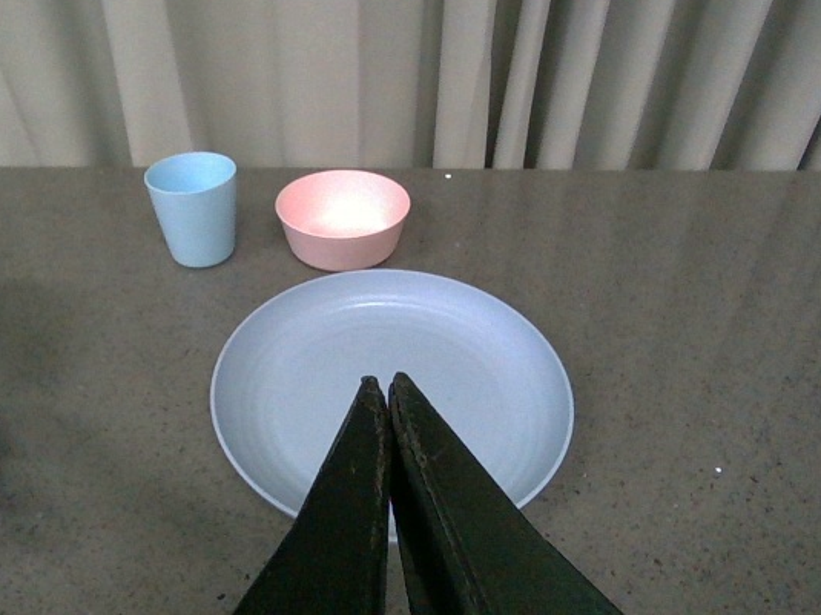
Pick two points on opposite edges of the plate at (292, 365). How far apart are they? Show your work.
Real size ≈ 22.3 cm
Edges: (210, 398), (569, 383)
Apparent size = √((569 - 210)² + (398 - 383)²) = 359 px
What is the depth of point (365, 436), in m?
0.082
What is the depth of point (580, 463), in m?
0.365
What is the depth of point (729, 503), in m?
0.342
